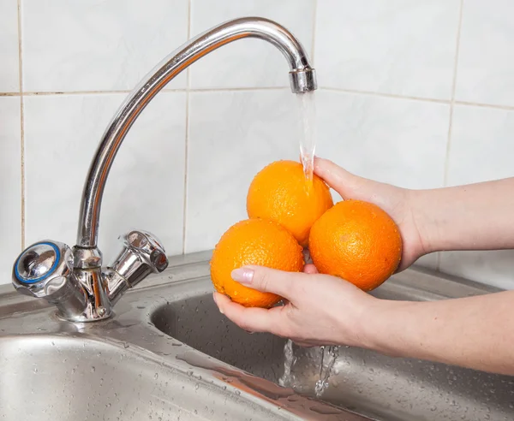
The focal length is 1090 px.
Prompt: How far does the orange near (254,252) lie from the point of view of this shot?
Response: 0.86 meters

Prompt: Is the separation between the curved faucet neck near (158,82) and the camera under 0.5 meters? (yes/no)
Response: no

